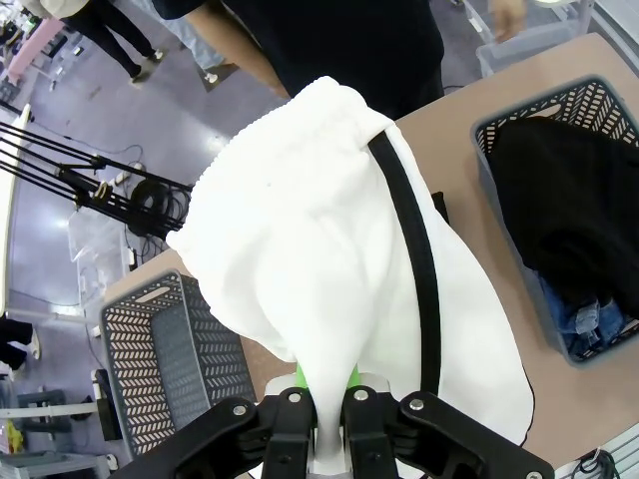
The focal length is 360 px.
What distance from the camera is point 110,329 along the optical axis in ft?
1.86

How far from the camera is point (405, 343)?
0.14m

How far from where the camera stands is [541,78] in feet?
1.54

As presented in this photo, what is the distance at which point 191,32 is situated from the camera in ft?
5.37

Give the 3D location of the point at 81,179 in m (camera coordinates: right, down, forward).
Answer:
(-0.913, -0.240, 1.177)

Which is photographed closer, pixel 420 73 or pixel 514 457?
pixel 514 457

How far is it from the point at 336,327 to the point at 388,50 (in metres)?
0.58

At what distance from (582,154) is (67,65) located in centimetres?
501.4

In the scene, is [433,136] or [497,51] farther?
[497,51]

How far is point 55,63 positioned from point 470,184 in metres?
5.19

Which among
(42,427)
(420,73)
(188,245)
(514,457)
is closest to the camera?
(514,457)

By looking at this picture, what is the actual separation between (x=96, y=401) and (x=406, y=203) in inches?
100.04

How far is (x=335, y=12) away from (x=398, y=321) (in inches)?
19.69

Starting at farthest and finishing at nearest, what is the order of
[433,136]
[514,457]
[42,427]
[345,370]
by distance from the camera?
[42,427] > [433,136] > [345,370] > [514,457]

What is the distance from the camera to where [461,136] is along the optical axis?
1.668ft

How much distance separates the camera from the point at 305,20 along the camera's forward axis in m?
0.48

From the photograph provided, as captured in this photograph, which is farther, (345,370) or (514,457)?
(345,370)

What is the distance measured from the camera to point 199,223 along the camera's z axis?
0.13 metres

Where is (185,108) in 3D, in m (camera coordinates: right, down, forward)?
(-0.842, -0.848, 2.095)

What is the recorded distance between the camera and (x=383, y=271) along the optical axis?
0.14 m

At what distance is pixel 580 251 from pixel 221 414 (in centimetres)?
28.2

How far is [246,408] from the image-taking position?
0.322 feet

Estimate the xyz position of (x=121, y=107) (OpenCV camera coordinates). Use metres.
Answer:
(-1.552, -1.061, 2.434)
